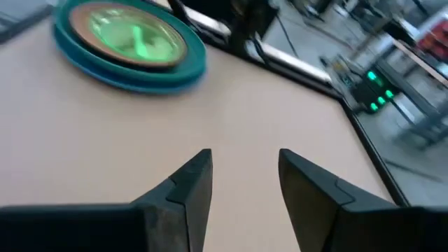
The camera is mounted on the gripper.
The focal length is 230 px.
<question>What planar move lines the claw up with the blue plate at (133, 79), no forward motion? Round it. Reply in plain English.</question>
<answer>You'd go 0.15 m left and 0.00 m up.</answer>
<question>So how far away from us is the blue plate at (133, 79) in this picture? Round it. Reply in plain English.</question>
<answer>0.34 m or so.</answer>
